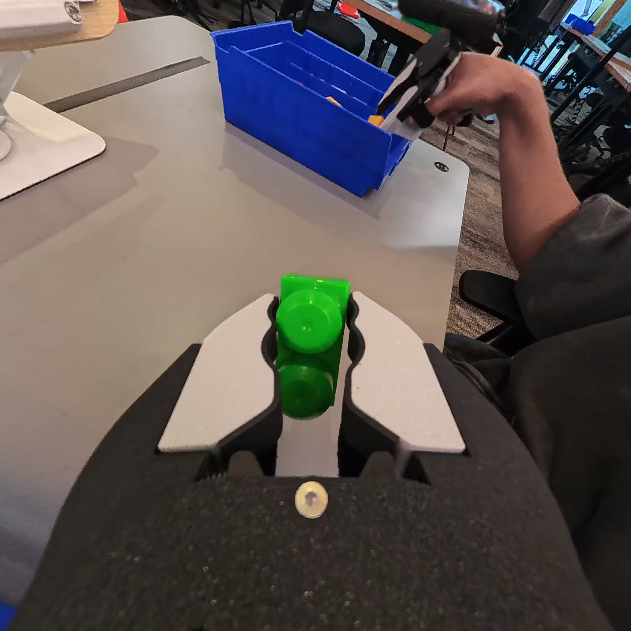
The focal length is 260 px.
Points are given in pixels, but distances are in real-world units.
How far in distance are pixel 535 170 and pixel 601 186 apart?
290.0 cm

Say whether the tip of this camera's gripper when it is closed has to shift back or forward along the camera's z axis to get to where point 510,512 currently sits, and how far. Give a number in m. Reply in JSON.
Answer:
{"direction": "back", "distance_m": 0.093}

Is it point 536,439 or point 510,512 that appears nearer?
point 510,512

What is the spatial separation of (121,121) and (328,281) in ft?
1.507

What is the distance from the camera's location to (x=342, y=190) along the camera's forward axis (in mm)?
426

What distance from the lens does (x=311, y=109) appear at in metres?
0.357

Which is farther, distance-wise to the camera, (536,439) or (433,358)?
(536,439)

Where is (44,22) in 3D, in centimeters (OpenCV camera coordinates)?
(-21.6, -23.3, 21.1)

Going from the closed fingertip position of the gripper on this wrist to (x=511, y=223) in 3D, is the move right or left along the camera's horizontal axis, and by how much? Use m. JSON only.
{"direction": "right", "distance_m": 0.317}

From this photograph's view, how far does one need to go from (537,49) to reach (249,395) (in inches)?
235.34

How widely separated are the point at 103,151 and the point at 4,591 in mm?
418

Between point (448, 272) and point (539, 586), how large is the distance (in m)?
0.401

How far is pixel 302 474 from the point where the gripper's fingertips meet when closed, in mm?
155

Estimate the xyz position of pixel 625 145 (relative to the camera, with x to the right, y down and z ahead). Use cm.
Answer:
(267.9, -146.8, 228.5)

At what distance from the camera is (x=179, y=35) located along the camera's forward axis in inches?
21.92

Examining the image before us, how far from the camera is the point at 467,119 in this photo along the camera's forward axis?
0.417 metres

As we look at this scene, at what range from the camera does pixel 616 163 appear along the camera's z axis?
6.762 ft

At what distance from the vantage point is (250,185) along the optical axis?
14.79 inches

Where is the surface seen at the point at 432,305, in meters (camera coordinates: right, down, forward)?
(0.154, -0.013, 0.347)

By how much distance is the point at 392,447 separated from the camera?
0.064 metres

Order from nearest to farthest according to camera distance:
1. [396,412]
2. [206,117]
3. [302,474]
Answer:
[396,412] → [302,474] → [206,117]

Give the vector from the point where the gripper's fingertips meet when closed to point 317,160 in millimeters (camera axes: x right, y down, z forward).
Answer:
(5, -232, 270)

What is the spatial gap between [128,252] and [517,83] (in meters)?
0.521

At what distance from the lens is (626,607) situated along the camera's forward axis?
0.203 metres

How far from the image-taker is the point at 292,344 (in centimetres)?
10.6

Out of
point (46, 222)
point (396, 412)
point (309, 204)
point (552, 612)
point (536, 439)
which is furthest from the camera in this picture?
point (309, 204)

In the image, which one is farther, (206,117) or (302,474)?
(206,117)
